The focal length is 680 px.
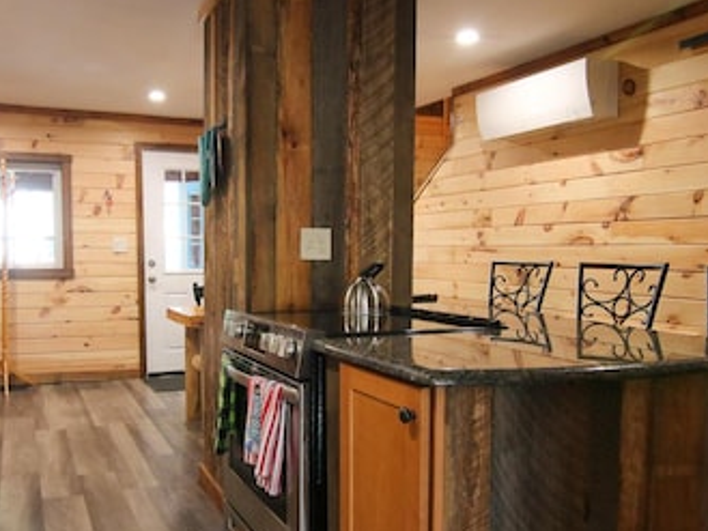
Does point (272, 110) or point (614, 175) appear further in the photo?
point (614, 175)

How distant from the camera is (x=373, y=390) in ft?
5.35

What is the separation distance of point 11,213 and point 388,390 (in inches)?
195

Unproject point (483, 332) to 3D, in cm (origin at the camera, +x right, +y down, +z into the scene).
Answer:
(37, 20, 205)

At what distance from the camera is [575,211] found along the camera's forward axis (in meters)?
4.08

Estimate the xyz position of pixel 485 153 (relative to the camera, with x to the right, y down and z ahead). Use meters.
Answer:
(0.88, -0.76, 4.77)

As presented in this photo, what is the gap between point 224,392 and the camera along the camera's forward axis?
243 centimetres

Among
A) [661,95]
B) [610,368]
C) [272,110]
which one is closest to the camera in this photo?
[610,368]

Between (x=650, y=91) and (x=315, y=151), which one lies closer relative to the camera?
(x=315, y=151)

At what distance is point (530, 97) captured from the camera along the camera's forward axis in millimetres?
4133

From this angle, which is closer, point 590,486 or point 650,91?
point 590,486

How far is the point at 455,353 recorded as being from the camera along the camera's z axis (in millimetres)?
1607

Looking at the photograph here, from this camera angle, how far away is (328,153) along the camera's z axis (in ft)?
9.45

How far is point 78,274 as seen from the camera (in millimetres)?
5647

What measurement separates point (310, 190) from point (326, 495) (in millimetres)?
1347

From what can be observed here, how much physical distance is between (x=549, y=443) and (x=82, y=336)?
499 cm

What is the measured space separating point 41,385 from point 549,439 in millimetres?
4990

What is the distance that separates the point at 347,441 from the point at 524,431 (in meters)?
0.48

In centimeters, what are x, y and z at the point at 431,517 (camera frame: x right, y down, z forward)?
(16, 53, 144)

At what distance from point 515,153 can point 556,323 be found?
2.37 m

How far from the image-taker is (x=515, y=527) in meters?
1.48

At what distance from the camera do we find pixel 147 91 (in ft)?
16.4

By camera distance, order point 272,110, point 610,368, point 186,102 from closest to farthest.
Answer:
point 610,368
point 272,110
point 186,102
